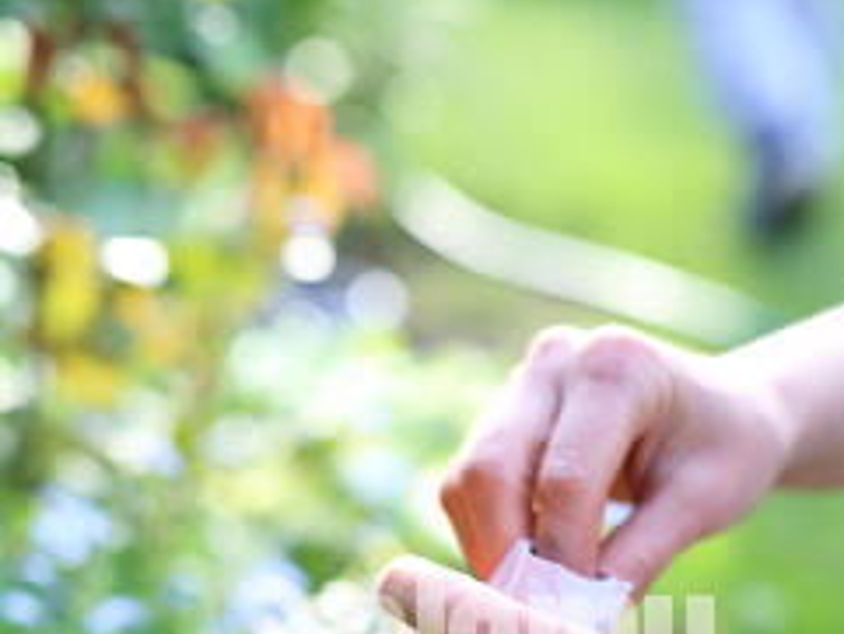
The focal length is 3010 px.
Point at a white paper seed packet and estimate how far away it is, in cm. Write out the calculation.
Pixel: (562, 590)
Edge pixels: (499, 569), (621, 611)
Span in pixels = √((621 - 499)² + (611 - 569)²) = 129 px
Actual span ≈ 3.8 cm
Depth = focal length · actual span / span in pixels = 3010 · 3.8 / 129 = 88.7 cm
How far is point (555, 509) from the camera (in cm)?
89.2
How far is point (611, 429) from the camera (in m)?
0.91
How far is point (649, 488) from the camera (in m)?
0.97
